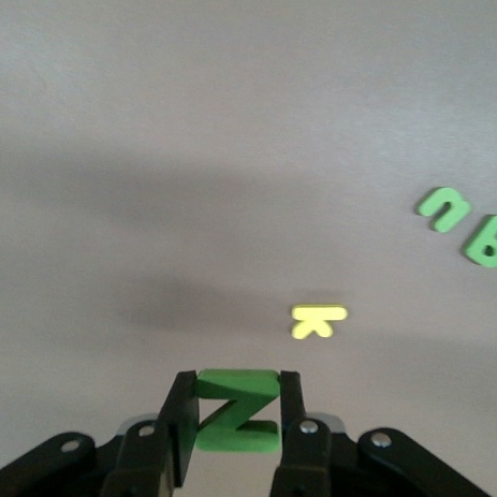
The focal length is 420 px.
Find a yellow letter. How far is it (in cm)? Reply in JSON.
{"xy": [319, 321], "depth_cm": 26.9}
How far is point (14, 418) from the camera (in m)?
0.307
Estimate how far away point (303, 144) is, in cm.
25.8
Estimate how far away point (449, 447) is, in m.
0.290
